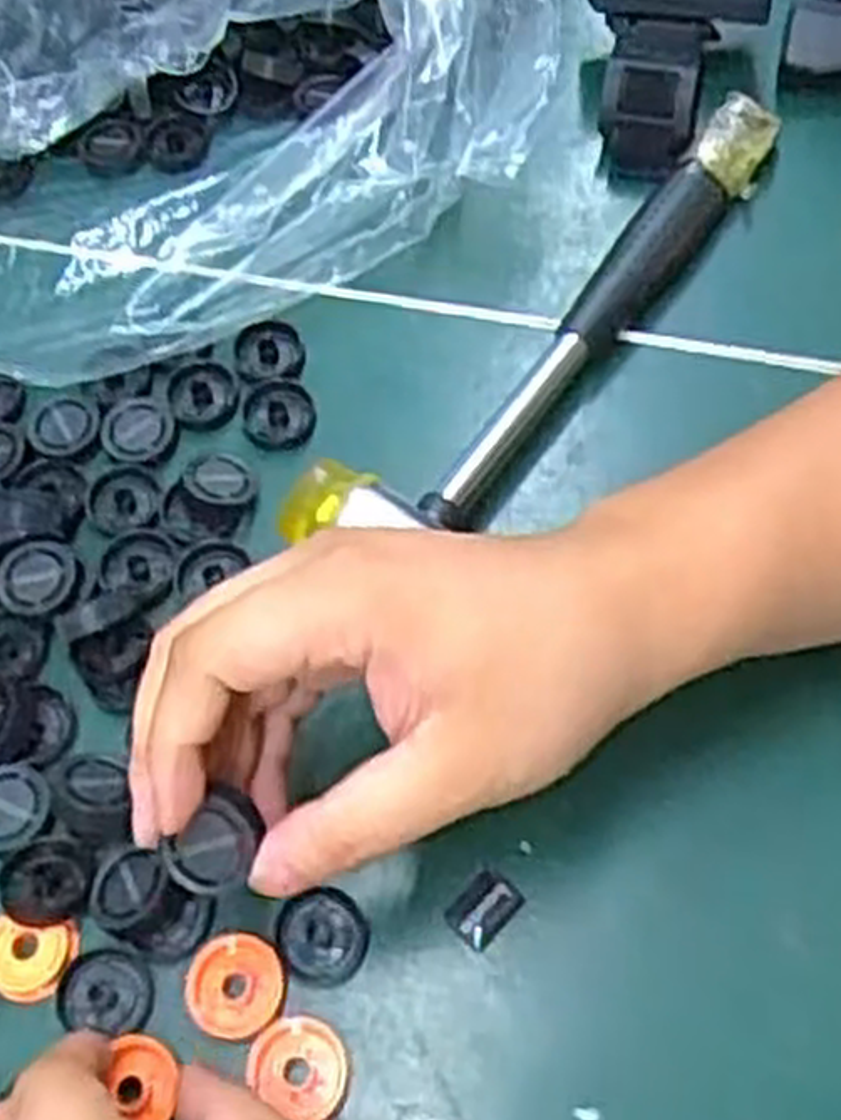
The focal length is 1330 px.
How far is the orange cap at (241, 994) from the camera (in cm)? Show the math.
Endpoints: (234, 932), (234, 1043)
True size ~ 3.0 cm
Size in the image = 1043 - 932 = 111 px
Depth = focal length * true size / size in the image = 1330 * 3.0 / 111 = 35.9 cm
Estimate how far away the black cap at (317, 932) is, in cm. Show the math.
Endpoints: (323, 888), (324, 989)
True size ~ 2.8 cm
Size in the image = sqrt((324 - 323)**2 + (989 - 888)**2) = 101 px
Depth = focal length * true size / size in the image = 1330 * 2.8 / 101 = 36.9 cm
